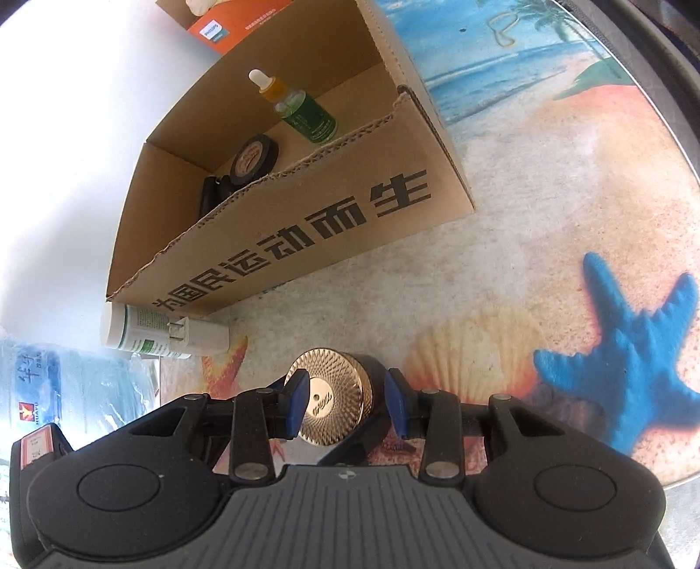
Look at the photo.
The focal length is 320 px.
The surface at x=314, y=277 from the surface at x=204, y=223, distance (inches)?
4.5 in
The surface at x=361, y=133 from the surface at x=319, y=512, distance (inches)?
5.0 in
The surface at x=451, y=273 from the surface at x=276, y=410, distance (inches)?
5.8 in
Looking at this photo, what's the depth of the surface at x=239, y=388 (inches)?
11.3 in
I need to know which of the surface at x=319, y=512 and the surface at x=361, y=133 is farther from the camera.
The surface at x=361, y=133
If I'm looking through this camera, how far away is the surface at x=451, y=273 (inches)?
8.0 in
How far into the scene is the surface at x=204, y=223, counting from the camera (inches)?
6.6 in
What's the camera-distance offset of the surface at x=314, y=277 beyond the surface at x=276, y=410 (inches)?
6.7 in
